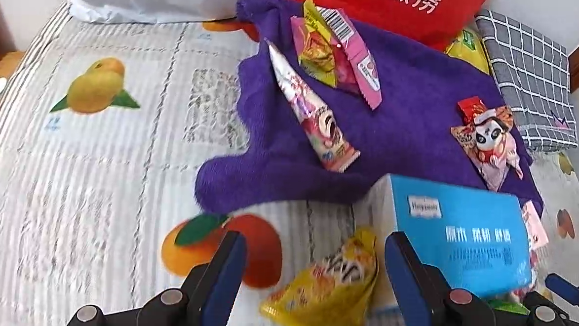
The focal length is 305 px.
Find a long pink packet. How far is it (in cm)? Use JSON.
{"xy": [311, 113], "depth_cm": 23.4}
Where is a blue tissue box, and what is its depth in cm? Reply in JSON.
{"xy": [465, 237], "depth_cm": 19.0}
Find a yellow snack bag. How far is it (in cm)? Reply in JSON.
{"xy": [329, 295], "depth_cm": 16.0}
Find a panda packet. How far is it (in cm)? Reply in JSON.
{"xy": [489, 144], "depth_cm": 28.7}
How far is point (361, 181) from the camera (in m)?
0.214
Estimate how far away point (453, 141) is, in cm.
32.8
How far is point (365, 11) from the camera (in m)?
0.321
